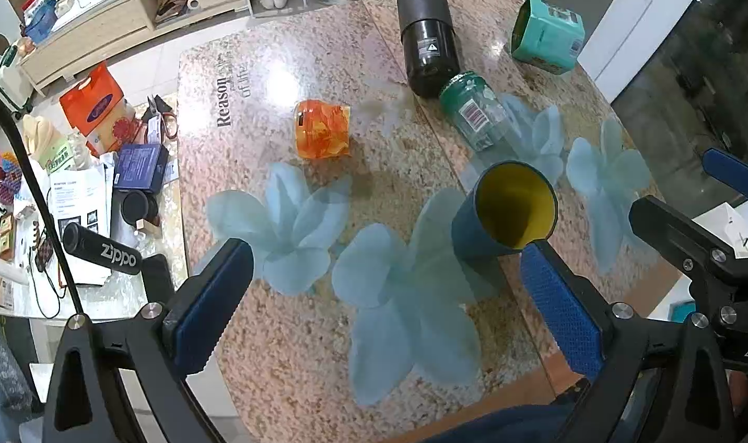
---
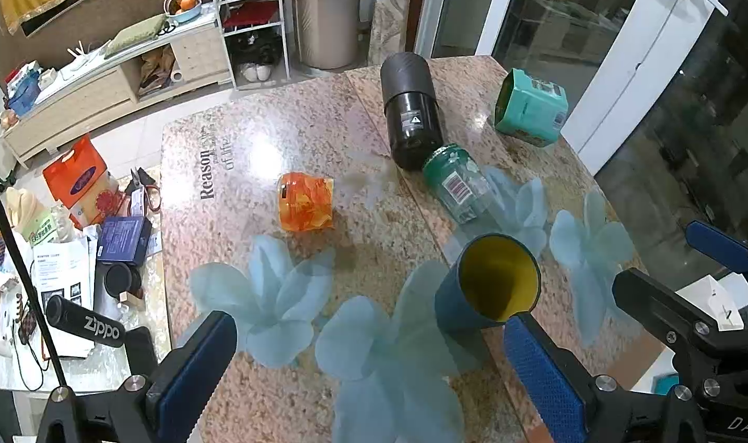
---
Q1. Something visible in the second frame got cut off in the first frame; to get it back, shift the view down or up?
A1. Up

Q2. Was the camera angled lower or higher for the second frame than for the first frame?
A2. Higher

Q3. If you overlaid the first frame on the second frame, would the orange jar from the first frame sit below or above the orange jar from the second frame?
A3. Above

